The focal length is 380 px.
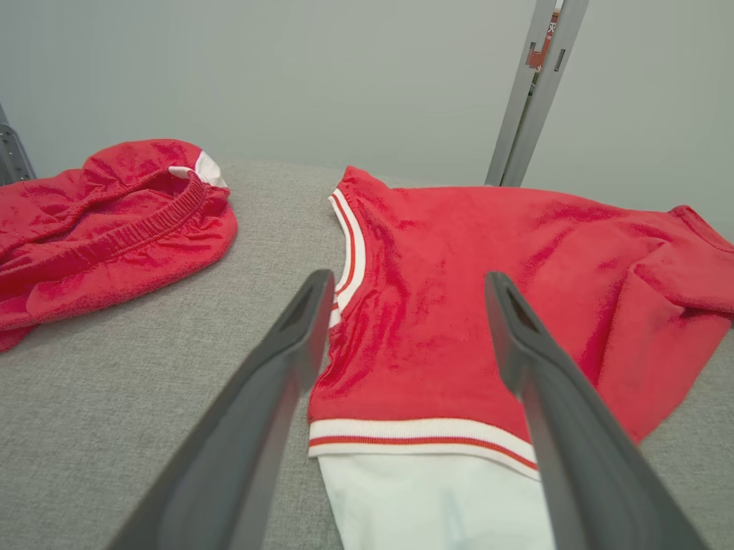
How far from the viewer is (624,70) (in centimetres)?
58.1

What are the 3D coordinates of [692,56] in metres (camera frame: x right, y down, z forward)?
(0.544, -0.368, 0.552)

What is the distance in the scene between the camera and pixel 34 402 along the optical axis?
0.201m

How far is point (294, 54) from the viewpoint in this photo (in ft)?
2.056

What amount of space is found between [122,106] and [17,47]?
19.4 centimetres

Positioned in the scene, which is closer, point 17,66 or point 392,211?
point 392,211

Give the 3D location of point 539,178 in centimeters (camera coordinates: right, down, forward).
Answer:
(34.8, -19.6, 72.1)

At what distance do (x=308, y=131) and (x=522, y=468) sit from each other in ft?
2.204

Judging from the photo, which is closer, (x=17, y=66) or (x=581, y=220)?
(x=581, y=220)

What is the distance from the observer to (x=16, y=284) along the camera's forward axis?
0.229m

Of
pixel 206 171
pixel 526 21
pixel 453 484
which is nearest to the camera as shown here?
pixel 453 484

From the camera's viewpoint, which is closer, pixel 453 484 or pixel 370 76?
pixel 453 484

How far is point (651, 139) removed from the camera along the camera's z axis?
0.644 meters

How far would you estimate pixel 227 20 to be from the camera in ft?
1.984

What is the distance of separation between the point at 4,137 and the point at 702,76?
133.1cm

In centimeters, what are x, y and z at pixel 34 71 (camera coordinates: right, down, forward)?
(-60.9, -37.3, 68.5)

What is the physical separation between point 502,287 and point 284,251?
22.8 centimetres

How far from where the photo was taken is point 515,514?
0.170 metres

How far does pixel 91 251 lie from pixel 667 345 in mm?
390

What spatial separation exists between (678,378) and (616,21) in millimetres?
604

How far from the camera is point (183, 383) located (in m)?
0.213

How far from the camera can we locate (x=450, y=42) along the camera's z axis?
0.588 m

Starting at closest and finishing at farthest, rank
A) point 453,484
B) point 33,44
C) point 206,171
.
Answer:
point 453,484 → point 206,171 → point 33,44
